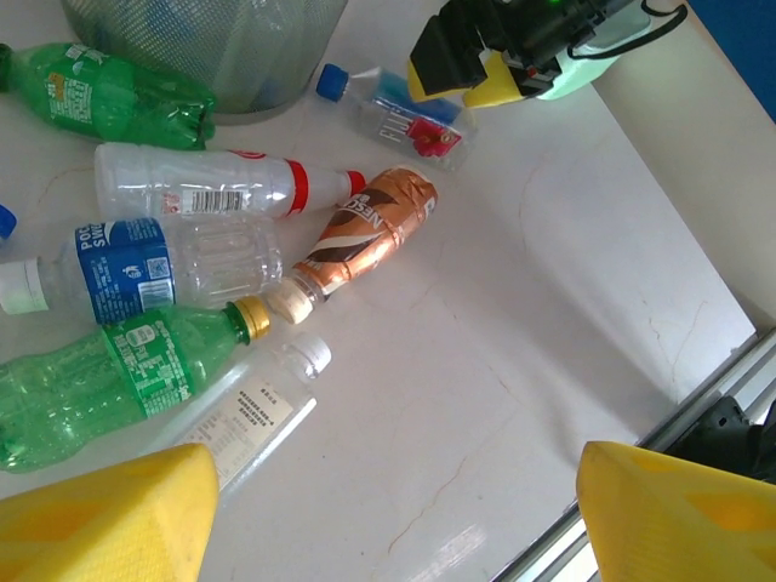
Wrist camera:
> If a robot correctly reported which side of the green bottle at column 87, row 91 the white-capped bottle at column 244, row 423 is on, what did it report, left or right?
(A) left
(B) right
(B) right
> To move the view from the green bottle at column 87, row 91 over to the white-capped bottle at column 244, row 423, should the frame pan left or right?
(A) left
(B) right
(B) right
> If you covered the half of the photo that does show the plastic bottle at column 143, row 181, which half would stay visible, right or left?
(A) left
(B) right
(B) right
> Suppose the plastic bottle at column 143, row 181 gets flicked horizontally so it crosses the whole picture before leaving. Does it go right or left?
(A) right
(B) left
(A) right
